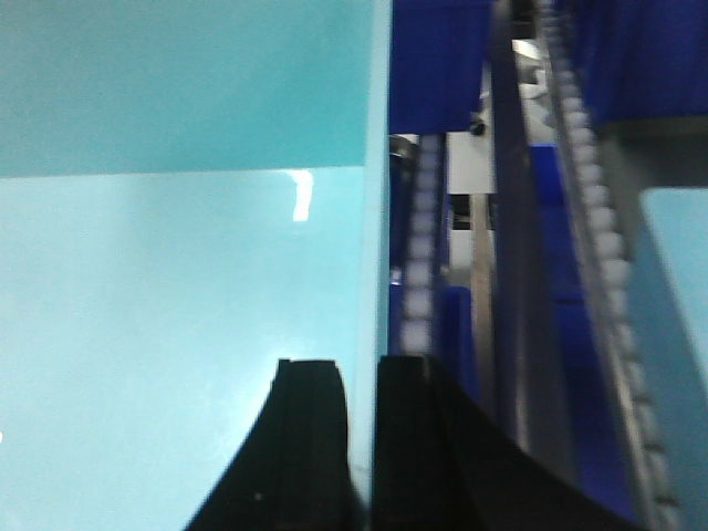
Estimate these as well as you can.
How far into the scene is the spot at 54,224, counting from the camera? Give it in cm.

around 24.0 centimeters

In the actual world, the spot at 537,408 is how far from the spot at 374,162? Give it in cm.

around 25.5 centimeters

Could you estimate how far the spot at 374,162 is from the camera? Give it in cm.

around 15.3 centimeters

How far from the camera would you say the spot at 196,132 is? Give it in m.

around 0.233 meters

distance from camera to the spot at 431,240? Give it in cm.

around 55.0 centimeters

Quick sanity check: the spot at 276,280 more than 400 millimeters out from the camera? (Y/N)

N

